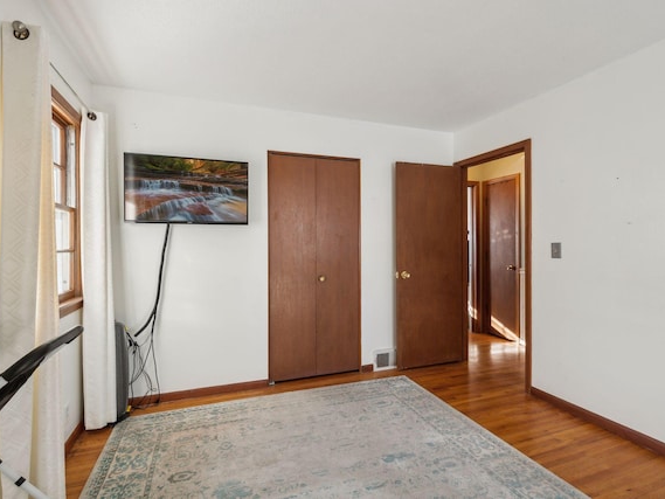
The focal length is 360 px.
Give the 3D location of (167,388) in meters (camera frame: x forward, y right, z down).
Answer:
(2.97, -1.40, 1.18)

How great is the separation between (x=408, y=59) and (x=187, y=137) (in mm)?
1890

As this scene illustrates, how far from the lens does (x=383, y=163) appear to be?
3.79 m

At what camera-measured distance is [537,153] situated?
313 centimetres

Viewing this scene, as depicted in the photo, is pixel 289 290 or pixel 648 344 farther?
pixel 289 290

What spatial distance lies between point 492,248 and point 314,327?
3200mm

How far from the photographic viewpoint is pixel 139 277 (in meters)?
2.89

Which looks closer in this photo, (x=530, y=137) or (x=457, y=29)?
(x=457, y=29)

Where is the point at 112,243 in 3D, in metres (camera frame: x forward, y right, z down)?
(2.82, -1.78, -0.05)

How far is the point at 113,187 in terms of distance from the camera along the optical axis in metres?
2.81

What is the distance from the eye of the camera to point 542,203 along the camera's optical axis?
310 cm

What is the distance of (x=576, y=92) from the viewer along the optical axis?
2.80 meters

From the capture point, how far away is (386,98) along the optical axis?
10.3ft

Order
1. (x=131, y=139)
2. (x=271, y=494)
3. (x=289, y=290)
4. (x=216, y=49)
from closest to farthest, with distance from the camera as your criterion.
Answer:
(x=271, y=494) → (x=216, y=49) → (x=131, y=139) → (x=289, y=290)

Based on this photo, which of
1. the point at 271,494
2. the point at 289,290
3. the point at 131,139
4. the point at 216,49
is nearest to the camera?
the point at 271,494

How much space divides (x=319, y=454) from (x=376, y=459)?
0.35 m

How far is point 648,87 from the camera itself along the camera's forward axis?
7.83 ft

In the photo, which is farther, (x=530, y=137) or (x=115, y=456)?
(x=530, y=137)

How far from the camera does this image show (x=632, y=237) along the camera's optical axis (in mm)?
2473

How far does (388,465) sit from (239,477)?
2.83 feet

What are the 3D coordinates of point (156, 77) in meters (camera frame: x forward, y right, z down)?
(2.68, -1.35, -1.31)

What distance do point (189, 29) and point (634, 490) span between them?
11.7 feet

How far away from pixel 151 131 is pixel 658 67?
3.64 m
